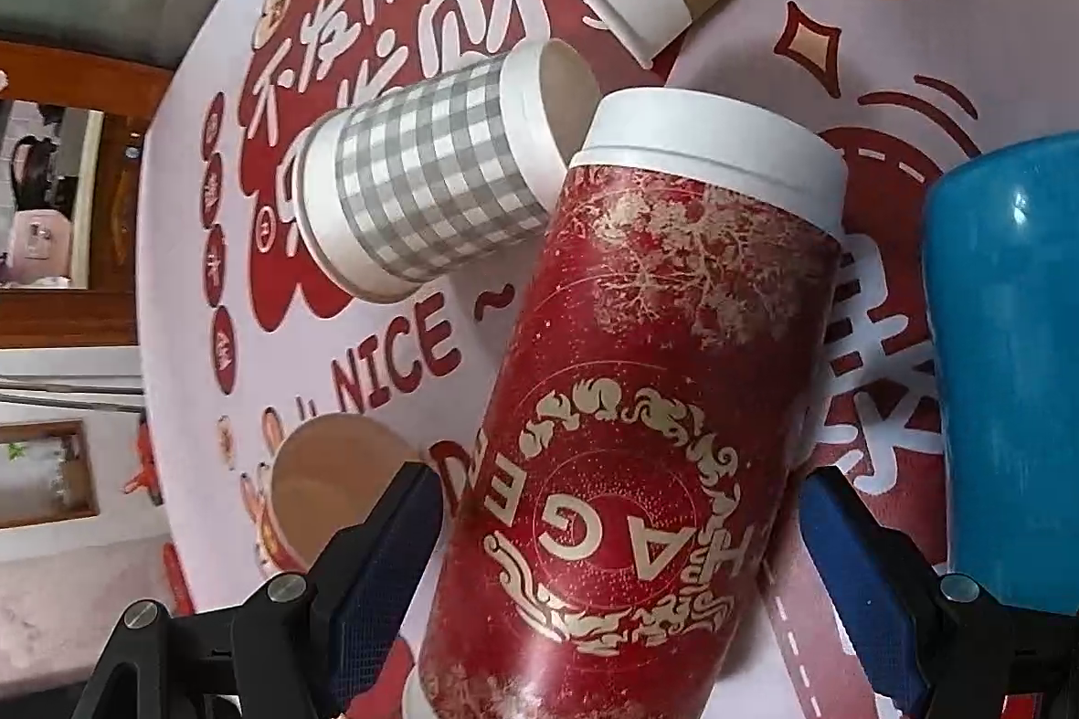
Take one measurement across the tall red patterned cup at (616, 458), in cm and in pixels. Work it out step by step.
Actual size ≈ 6.5 cm
Endpoints: (484, 417), (777, 509)
Size in the image = √((777 - 484)² + (509 - 417)²) = 307 px
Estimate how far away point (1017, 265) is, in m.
0.08
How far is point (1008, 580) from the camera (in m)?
0.08
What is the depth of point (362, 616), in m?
0.07
